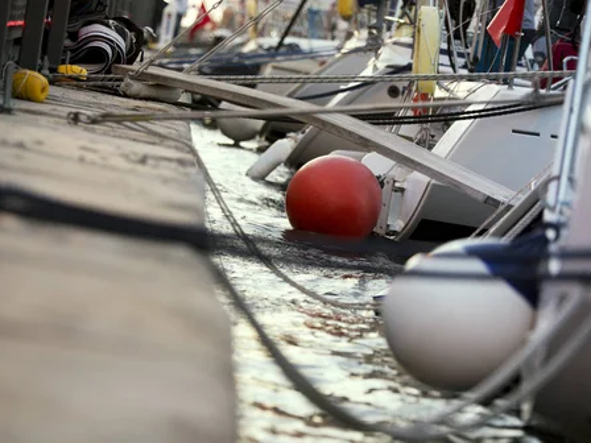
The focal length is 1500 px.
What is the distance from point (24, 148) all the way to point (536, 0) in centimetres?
1347

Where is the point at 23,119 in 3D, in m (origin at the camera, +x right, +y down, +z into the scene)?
(-1.30, -0.49, 7.15)

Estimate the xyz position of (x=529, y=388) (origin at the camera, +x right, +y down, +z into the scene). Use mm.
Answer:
(720, 513, 4593)

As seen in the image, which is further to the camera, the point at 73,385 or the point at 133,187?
the point at 133,187

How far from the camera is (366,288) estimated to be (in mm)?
9689

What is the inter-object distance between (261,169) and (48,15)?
4085 mm

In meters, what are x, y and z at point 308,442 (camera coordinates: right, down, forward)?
(0.05, 0.81, 5.49)

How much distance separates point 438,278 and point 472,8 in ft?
38.2

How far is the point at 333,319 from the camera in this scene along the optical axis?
8.29 metres

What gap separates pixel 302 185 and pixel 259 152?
9569 millimetres

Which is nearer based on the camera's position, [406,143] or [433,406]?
[433,406]

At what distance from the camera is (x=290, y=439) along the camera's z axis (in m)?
5.50

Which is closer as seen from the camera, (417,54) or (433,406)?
(433,406)

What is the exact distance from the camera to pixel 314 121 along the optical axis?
35.4ft

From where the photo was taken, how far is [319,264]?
1041cm

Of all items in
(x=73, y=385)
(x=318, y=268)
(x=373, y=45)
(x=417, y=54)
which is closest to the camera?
(x=73, y=385)

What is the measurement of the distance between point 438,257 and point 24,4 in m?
6.27

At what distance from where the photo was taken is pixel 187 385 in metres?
3.11

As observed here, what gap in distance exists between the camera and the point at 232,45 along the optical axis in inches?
1366

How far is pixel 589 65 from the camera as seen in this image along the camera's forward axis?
7.24 m

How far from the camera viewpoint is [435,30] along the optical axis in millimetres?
14002

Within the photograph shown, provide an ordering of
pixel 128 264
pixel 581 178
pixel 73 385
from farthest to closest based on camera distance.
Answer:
pixel 581 178
pixel 128 264
pixel 73 385

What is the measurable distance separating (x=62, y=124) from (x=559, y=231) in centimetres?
280
